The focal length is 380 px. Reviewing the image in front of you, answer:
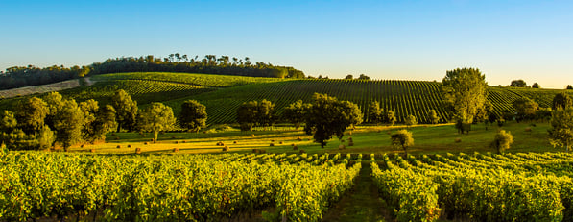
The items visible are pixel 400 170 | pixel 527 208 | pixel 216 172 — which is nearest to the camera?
pixel 527 208

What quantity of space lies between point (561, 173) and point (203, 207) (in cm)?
3548

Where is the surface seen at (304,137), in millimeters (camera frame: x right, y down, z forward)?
(4314, 5499, 78973)

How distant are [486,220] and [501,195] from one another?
3023 millimetres

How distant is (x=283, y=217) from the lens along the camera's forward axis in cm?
1926

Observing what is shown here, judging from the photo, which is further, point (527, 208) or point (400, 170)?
point (400, 170)

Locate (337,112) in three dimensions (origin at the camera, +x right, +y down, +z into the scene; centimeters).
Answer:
(897, 34, 6376)

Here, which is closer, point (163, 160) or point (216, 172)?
point (216, 172)

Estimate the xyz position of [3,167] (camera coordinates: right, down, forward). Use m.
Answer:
(-15.81, 3.14, 25.12)

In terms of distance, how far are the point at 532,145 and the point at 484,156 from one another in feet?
60.2

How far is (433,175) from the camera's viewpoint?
29093 mm

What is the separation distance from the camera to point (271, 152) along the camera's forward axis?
61.4 metres

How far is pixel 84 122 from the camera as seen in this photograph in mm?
72569

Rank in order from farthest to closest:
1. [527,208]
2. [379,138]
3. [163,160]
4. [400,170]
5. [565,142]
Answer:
[379,138], [565,142], [163,160], [400,170], [527,208]

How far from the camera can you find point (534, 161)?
43634 mm

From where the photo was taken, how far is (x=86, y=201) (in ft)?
71.3

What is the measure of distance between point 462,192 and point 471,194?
3.83 feet

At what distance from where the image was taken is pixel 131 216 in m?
19.9

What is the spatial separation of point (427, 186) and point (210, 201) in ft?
38.7

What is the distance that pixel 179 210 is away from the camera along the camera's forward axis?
2057 cm

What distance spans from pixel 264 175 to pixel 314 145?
43.9m

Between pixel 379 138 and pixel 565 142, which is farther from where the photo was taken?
pixel 379 138

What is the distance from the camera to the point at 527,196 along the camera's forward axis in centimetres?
1666
